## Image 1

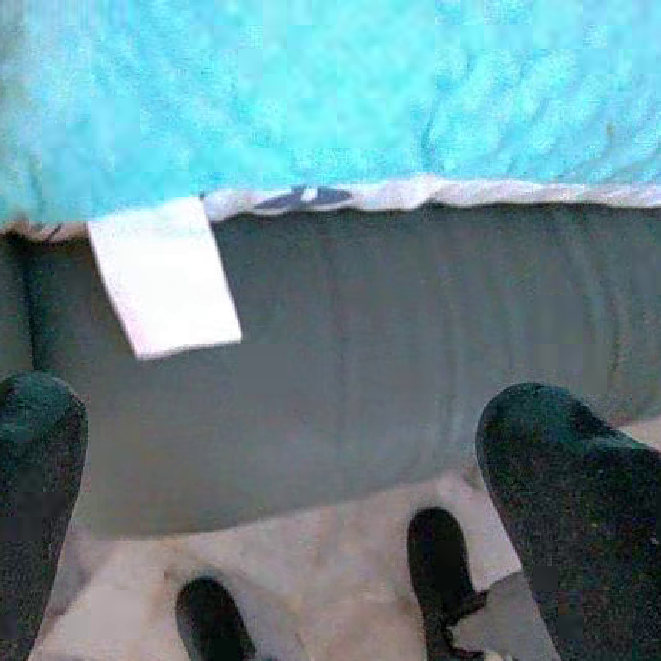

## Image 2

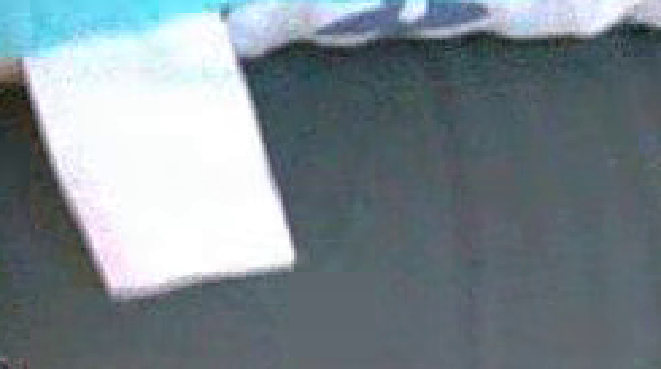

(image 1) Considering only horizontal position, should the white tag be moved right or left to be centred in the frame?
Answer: Right
